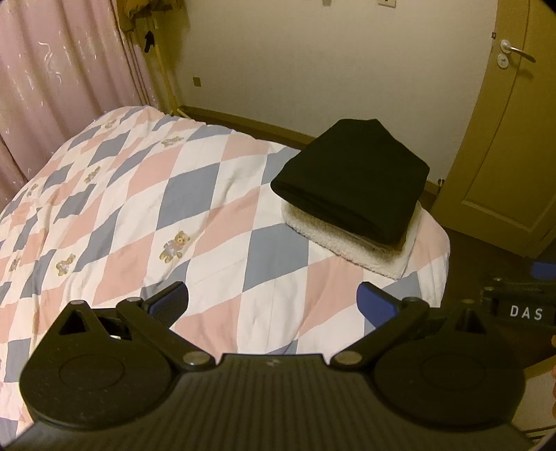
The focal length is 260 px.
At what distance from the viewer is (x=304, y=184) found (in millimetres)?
429

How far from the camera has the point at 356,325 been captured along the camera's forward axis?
0.395 meters

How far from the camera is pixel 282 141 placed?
1.795m

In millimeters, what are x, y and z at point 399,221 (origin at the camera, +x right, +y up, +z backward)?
(200, -3, -377)

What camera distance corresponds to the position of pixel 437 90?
997 mm

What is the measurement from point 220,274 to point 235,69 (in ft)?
5.316

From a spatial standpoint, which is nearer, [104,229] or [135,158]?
[104,229]

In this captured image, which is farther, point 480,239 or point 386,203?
point 480,239

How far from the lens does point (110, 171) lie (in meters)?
0.748

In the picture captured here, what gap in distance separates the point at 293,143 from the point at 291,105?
27.3cm

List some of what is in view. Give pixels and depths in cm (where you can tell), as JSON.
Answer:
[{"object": "bed", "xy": [146, 194], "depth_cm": 60.5}, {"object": "closed door", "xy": [514, 139]}, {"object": "folded black garment", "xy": [351, 177], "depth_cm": 43.5}, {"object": "checked quilt", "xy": [209, 243], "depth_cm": 55.5}]

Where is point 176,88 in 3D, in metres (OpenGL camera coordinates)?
(-0.886, 1.210, -2.053)

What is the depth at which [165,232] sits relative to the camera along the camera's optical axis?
572mm

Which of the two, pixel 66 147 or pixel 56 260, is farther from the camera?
pixel 66 147

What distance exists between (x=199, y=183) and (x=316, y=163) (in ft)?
1.043

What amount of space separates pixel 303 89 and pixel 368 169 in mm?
1248

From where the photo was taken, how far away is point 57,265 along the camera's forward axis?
532 millimetres

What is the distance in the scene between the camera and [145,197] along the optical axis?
60.3 centimetres
